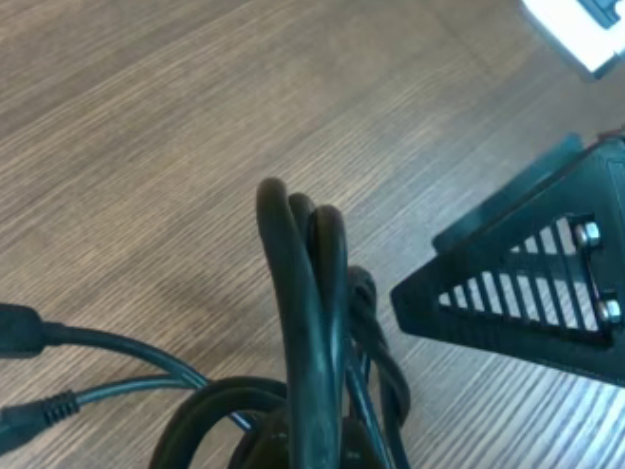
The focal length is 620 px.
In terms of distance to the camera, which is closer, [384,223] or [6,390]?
[6,390]

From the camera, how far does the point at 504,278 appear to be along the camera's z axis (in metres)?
0.186

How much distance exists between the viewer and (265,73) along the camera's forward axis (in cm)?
39.0

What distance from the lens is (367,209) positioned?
1.220 feet

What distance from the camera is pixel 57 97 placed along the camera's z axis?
34.9cm

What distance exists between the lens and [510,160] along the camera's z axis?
41.4cm

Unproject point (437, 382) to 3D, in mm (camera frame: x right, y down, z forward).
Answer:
(70, 83, 344)

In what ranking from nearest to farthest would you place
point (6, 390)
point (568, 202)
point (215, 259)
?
point (568, 202)
point (6, 390)
point (215, 259)

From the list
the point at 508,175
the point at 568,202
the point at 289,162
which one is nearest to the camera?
the point at 568,202

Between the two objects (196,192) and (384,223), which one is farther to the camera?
(384,223)

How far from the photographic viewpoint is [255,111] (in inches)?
14.86

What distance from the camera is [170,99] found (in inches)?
14.41

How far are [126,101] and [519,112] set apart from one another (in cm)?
26.5

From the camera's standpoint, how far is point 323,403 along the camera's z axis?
7.6cm

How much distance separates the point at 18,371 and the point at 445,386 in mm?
221

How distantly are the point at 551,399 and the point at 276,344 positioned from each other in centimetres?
16.6

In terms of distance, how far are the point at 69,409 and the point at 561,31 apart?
0.260 metres

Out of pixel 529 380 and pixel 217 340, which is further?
pixel 529 380

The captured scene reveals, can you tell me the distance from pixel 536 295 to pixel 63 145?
268 millimetres

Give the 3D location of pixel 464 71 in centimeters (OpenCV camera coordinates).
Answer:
(10.7, -11.5, 43.3)

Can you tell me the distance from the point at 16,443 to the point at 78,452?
0.028 meters

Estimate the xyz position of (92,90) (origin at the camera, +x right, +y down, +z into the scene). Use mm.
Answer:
(-127, -83, 355)

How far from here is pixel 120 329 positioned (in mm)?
312
